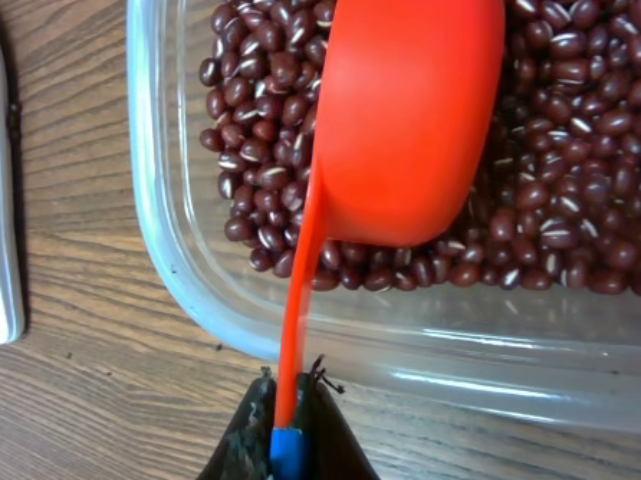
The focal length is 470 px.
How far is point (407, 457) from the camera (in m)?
0.16
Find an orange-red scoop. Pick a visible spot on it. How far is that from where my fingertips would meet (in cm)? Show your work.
Where the fingertips would meet: at (300, 404), depth ≈ 9.5 cm
Orange-red scoop: at (414, 48), depth ≈ 8.4 cm
Ahead = object depth − fingertip depth = 8.4 − 9.5 = -1.1 cm
Right of the fingertips ≈ 2.1 cm
Down from the fingertips ≈ -6.8 cm
Straight-line distance = √(ahead² + right² + down²) = √((-1.1)² + 2.1² + (-6.8)²) = 7.2 cm
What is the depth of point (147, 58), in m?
0.11
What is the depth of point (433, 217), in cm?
9.5
